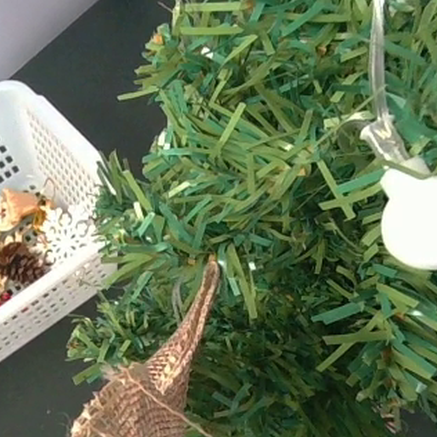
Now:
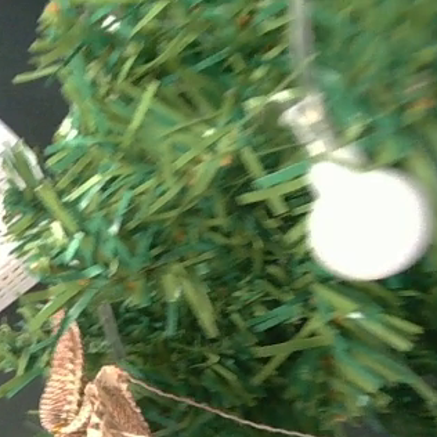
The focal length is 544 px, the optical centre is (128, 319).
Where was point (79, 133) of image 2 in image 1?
[172, 146]
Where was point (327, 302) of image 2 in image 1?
[389, 300]
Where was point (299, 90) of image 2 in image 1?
[372, 112]
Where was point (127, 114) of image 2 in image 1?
[217, 129]
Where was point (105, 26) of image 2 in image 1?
[202, 54]
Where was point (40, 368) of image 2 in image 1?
[119, 357]
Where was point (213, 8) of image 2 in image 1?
[297, 41]
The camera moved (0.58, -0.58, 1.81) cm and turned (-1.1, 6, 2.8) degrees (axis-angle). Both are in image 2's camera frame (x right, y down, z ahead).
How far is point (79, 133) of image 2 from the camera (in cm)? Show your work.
Same point in image 1: (172, 146)
Lens distortion: small
Corrected for the turn = (172, 146) rotated by (1.1, -6, -2.8) degrees = (106, 134)
Disparity in x = 106 − 79 = 27 px
Pixels from centre = 106 − 128 = -22 px
Depth = (focal length × move right − pixels from centre × move ahead) / disparity = (544 × 0.58 − (-22) × 1.81) / 27 = (315.52 − (-39.82)) / 27 = 355.34 / 27 = 13.2 cm
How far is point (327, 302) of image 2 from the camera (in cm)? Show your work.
Same point in image 1: (389, 300)
Lens distortion: small
Corrected for the turn = (389, 300) rotated by (1.1, -6, -2.8) degrees = (321, 280)
Disparity in y = 280 − 302 = -22 px
Pixels from centre = 280 − 319 = -39 px
Depth = (focal length × move down − pixels from centre × move ahead) / disparity = (544 × (-0.58) − (-39) × 1.81) / (-22) = (-315.52 − (-70.59)) / (-22) = -244.93 / (-22) = 11.1 cm
